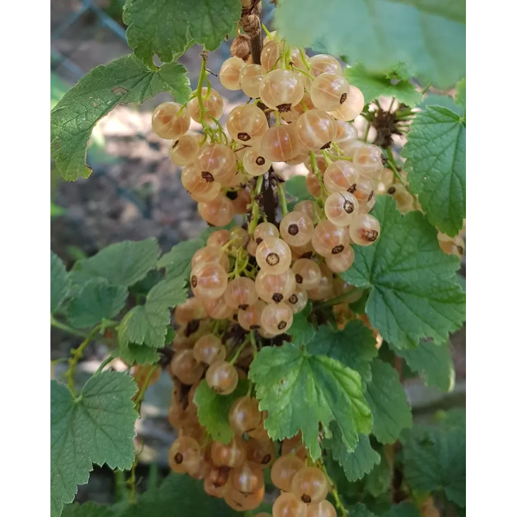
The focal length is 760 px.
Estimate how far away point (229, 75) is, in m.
0.182
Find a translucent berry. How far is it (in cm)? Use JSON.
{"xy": [281, 90], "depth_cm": 16.4}
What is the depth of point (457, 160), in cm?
19.2
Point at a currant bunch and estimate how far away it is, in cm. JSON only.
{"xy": [265, 253], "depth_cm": 17.8}
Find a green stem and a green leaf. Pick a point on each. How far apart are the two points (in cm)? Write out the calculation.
Green stem: pixel (77, 357), depth ≈ 21.4 cm
Green leaf: pixel (408, 280), depth ≈ 19.7 cm
Difference across the image ≈ 9.2 cm
Depth difference = 21.4 - 19.7 = 1.7 cm
Total distance = √(difference across the image² + depth difference²) = √(9.2² + 1.7²) = 9.4 cm
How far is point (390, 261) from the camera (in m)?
0.199
